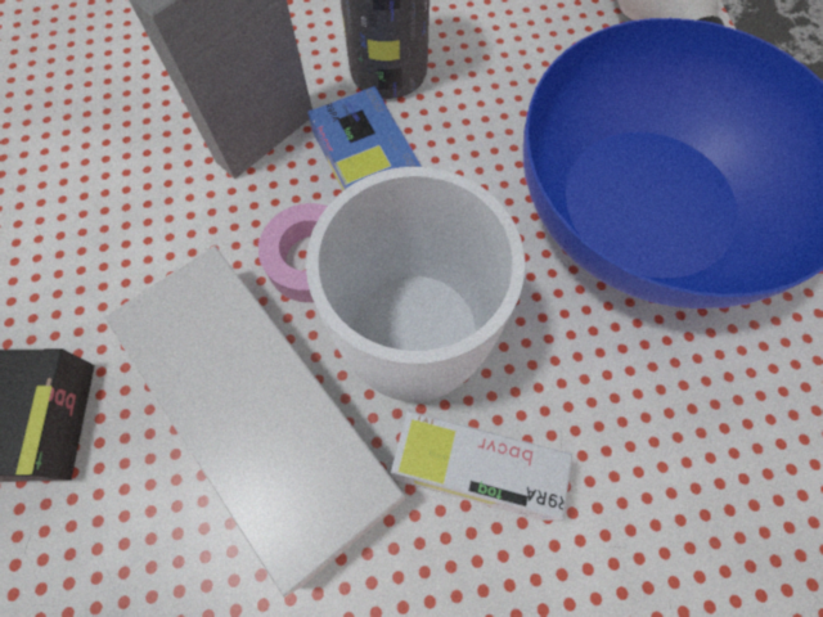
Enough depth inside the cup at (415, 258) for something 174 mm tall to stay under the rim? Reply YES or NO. NO
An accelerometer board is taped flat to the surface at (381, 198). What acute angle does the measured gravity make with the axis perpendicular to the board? 90 deg
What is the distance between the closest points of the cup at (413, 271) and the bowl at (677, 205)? 35 mm
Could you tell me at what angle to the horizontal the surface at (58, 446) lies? 90 deg
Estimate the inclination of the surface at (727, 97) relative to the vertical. 36 deg
